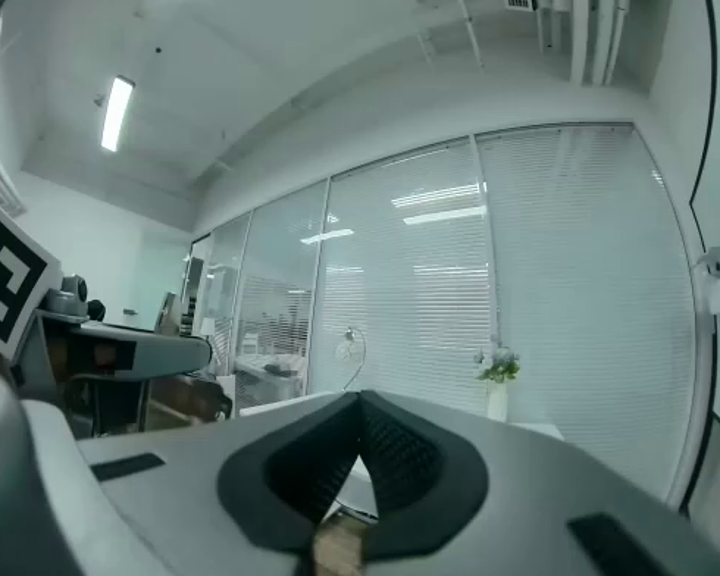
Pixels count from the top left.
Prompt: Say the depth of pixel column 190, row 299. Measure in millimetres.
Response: 3116 mm

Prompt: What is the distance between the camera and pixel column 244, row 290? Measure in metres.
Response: 2.090 m

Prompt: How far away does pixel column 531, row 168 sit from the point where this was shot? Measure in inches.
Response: 37.9 in

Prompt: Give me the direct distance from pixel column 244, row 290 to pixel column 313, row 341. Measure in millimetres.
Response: 1096 mm

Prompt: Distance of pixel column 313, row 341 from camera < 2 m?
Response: Yep

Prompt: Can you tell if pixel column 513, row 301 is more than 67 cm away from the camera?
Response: Yep

